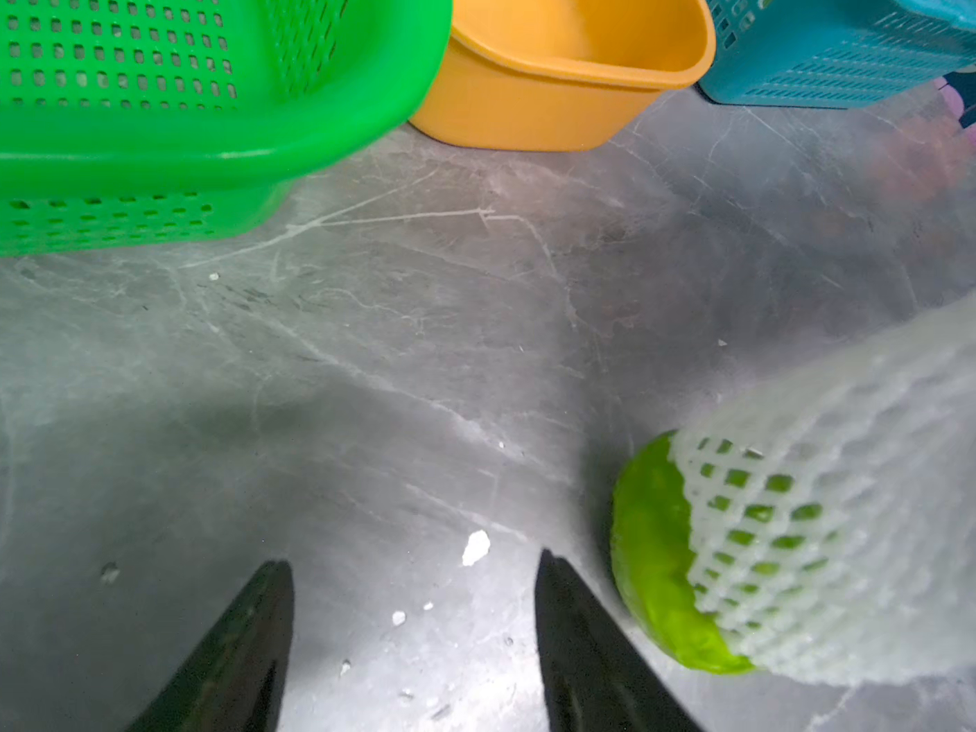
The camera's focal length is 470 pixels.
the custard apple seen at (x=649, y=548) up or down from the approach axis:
down
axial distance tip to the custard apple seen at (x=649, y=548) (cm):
4.3
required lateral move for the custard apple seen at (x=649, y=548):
right
